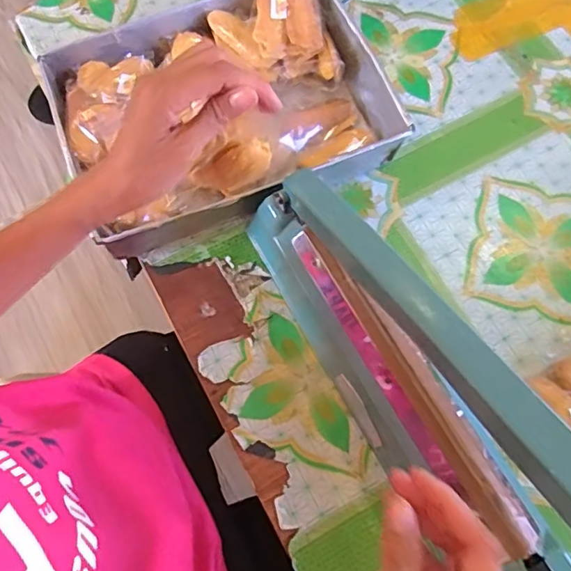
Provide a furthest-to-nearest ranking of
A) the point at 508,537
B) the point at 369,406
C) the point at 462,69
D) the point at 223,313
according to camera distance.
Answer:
the point at 462,69
the point at 223,313
the point at 369,406
the point at 508,537

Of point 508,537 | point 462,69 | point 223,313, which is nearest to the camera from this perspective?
point 508,537

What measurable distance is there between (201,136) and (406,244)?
33.4 cm

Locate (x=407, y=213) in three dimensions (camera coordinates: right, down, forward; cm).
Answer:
(13.3, -8.2, 60.1)

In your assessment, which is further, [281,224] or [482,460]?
[281,224]

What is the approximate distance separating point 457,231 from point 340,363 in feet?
0.702

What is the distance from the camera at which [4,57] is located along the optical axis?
1.349 metres

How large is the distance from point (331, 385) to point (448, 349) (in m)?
0.171

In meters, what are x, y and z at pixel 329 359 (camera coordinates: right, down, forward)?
(0.039, 0.069, 0.518)

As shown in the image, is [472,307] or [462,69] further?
[462,69]

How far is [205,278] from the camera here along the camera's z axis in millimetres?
551

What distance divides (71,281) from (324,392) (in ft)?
2.641

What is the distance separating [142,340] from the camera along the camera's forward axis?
0.632 meters

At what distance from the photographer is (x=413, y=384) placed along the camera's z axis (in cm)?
47.3

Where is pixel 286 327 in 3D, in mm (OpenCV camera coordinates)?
(-1, 41, 544)

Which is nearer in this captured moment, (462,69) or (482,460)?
(482,460)

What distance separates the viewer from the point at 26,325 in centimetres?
114.6

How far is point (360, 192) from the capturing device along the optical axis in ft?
1.972

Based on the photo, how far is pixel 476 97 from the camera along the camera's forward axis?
64.1cm

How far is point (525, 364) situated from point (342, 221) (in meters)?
0.260

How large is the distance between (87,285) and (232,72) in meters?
0.952

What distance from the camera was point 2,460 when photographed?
27.2 centimetres

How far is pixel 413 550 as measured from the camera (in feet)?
0.924
